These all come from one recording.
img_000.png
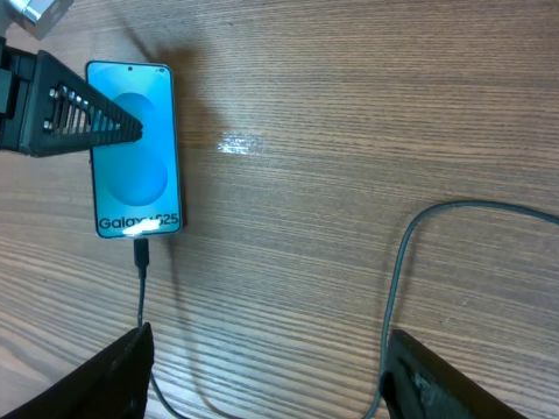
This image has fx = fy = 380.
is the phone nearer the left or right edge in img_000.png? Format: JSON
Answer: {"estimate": "left"}
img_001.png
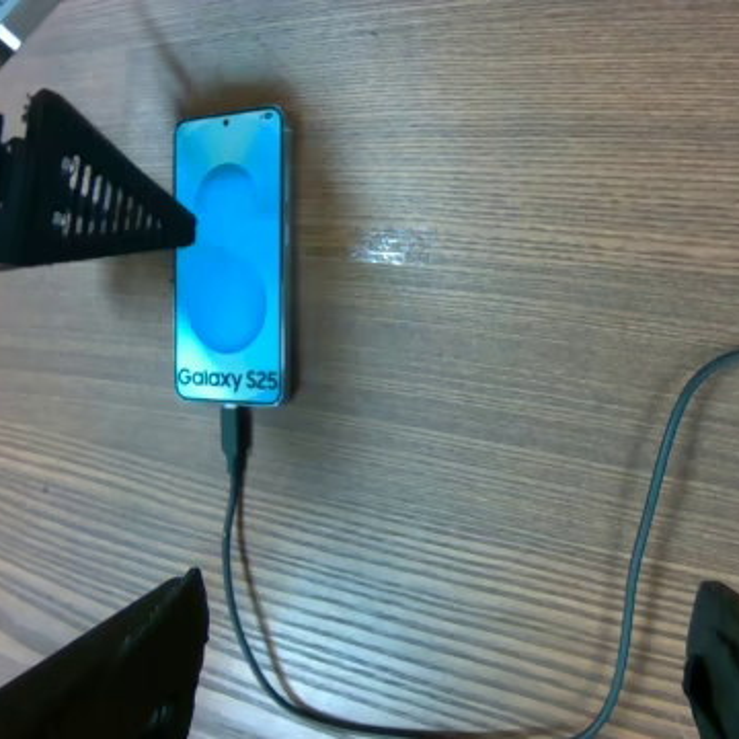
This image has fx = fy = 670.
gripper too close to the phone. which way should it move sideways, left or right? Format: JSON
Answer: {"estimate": "right"}
